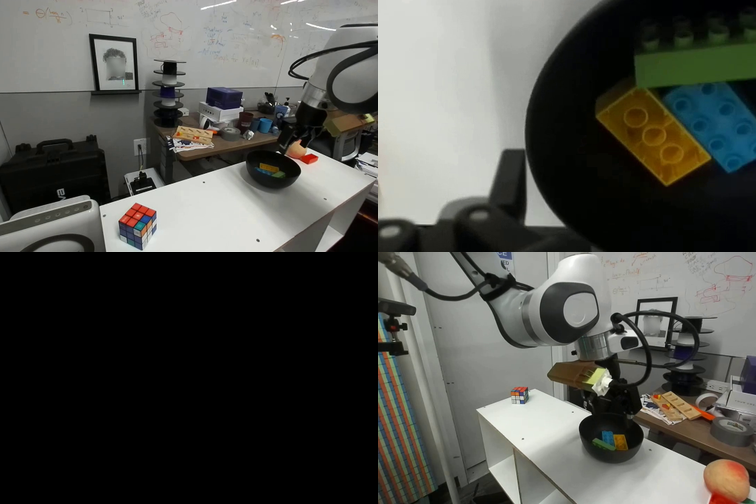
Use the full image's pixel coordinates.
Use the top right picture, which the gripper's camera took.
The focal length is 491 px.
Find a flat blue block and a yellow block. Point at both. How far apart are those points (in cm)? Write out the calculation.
Flat blue block: at (723, 126), depth ≈ 25.1 cm
Yellow block: at (652, 135), depth ≈ 26.0 cm
Gap in the image plane ≈ 3.5 cm
Depth gap = 26.0 − 25.1 = 0.9 cm
Total distance = √(gap in the image plane² + depth gap²) = √(3.5² + 0.9²) = 3.6 cm
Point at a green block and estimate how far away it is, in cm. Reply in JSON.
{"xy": [706, 62], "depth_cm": 21.7}
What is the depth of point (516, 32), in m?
0.27
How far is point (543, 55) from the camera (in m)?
0.27
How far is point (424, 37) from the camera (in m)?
0.28
